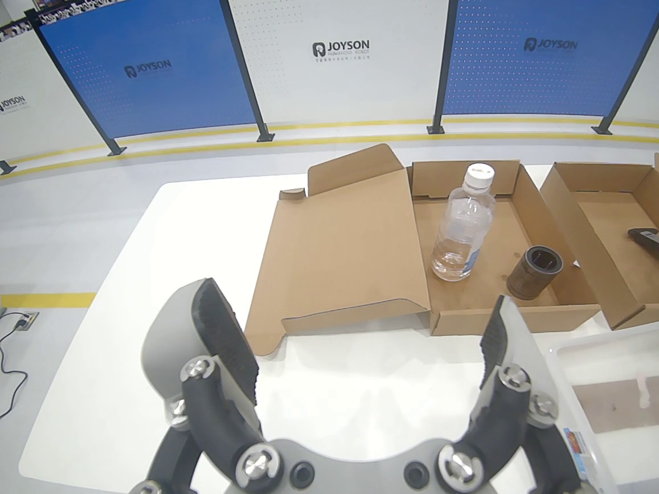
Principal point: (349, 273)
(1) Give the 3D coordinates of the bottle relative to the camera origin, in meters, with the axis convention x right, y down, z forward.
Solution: (0.134, -0.083, 0.325)
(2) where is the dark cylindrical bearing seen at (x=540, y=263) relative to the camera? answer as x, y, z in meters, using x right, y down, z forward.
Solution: (0.261, -0.028, 0.384)
